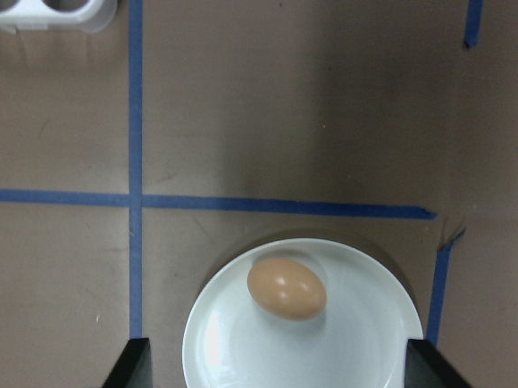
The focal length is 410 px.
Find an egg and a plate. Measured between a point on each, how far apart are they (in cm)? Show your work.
Egg: pixel (286, 287), depth ≈ 28.8 cm
Plate: pixel (241, 375), depth ≈ 33.3 cm
Difference in the image plane ≈ 8.4 cm
Depth difference = 33.3 - 28.8 = 4.5 cm
Total distance = √(difference in the image plane² + depth difference²) = √(8.4² + 4.5²) = 9.5 cm
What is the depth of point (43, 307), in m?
0.332
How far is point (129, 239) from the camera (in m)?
0.321
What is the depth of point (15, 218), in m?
0.320
